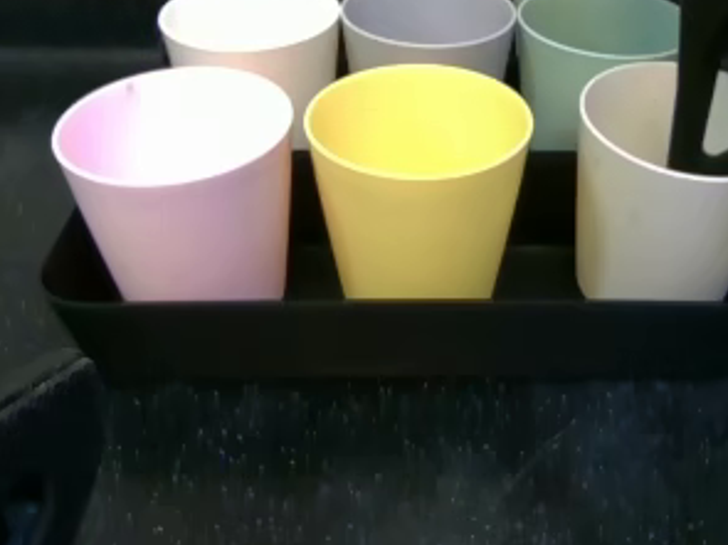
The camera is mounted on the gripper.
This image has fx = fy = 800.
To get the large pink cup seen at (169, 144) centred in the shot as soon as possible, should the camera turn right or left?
Left
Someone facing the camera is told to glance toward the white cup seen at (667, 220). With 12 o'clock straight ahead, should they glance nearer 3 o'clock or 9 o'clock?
9 o'clock
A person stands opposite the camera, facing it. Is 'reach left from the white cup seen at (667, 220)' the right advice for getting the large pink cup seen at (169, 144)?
No
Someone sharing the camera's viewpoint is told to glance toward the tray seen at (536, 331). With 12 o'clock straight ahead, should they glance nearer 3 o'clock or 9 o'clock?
3 o'clock
